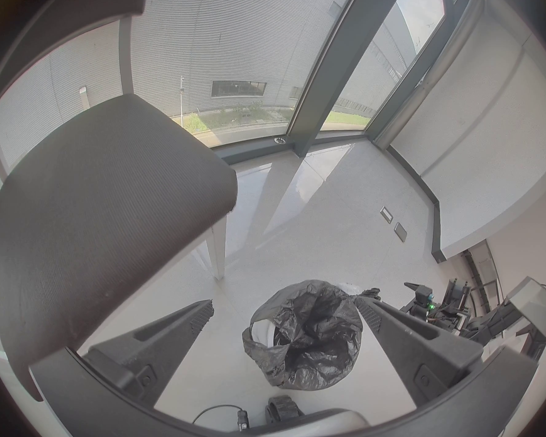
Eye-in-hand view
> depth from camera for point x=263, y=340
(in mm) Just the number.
252
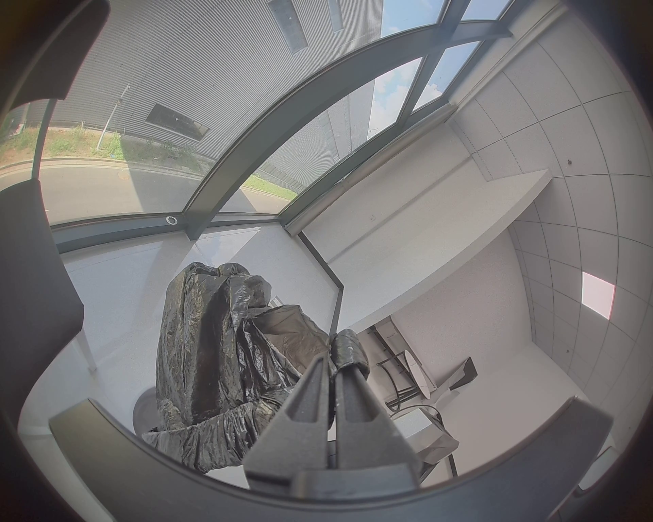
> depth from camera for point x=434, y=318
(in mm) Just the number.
2505
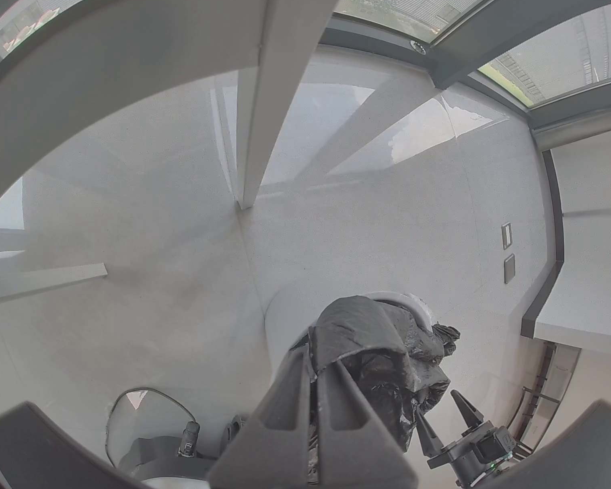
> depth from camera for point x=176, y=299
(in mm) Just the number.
371
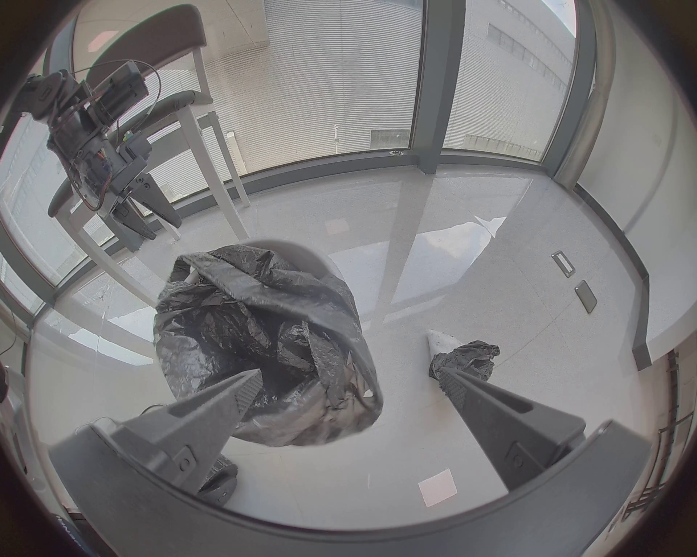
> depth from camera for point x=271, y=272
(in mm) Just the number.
187
